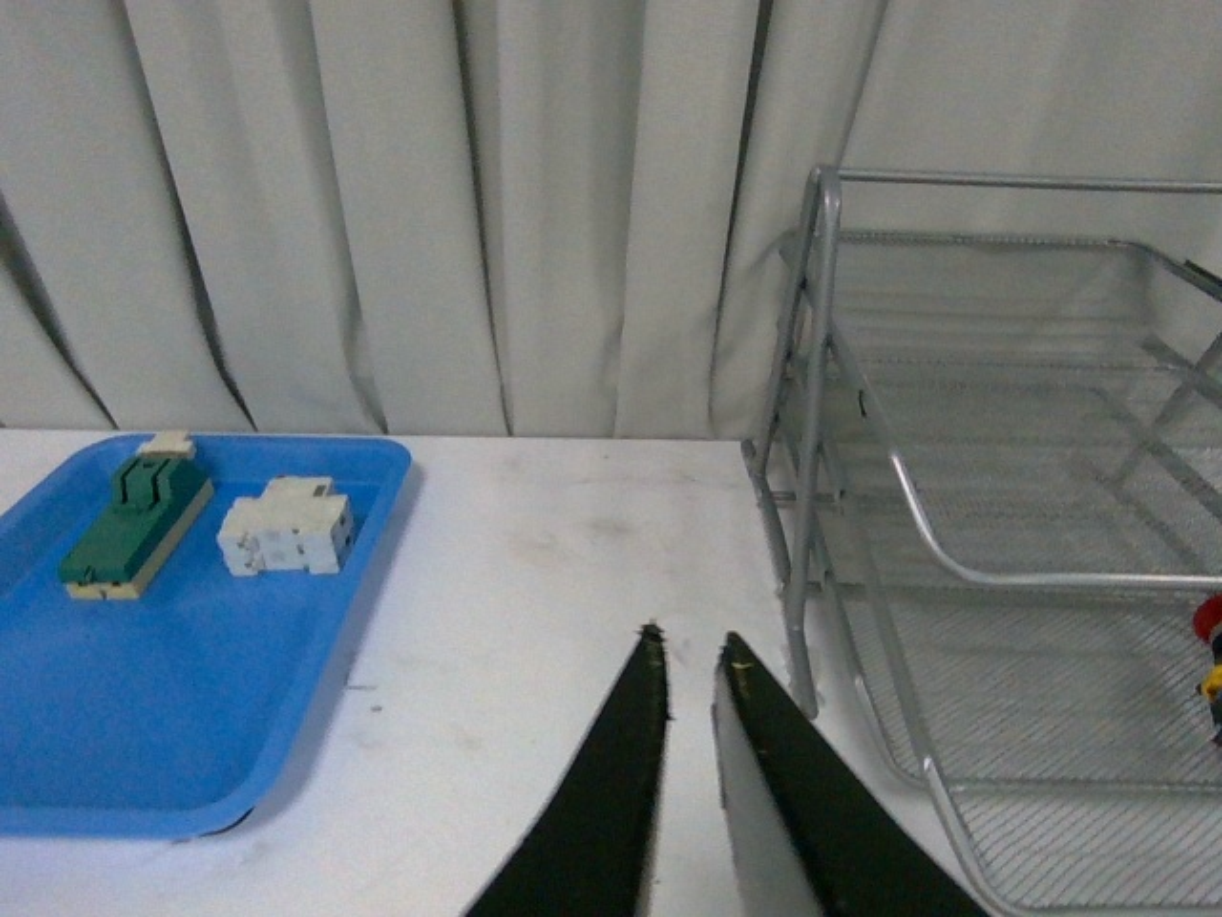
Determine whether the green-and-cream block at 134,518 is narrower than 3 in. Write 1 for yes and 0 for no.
1

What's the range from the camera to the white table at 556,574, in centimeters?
around 52.4 cm

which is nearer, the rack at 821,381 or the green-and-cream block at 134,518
the rack

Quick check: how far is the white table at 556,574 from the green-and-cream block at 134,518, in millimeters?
around 289 mm

